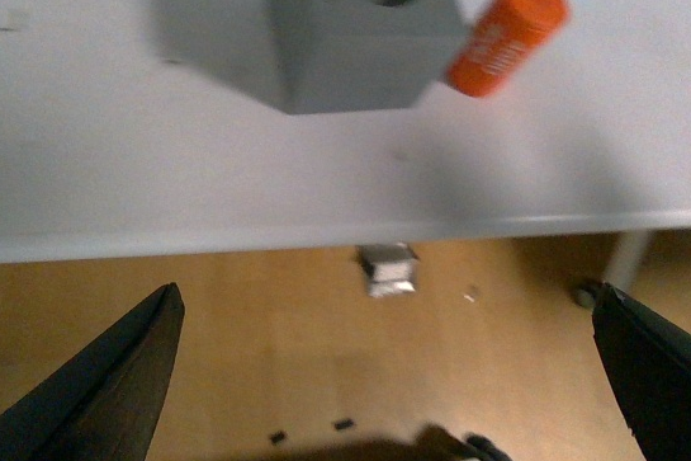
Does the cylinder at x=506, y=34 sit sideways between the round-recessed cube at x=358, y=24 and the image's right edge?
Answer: yes
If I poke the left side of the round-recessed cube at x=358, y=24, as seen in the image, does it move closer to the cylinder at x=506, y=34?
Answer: yes
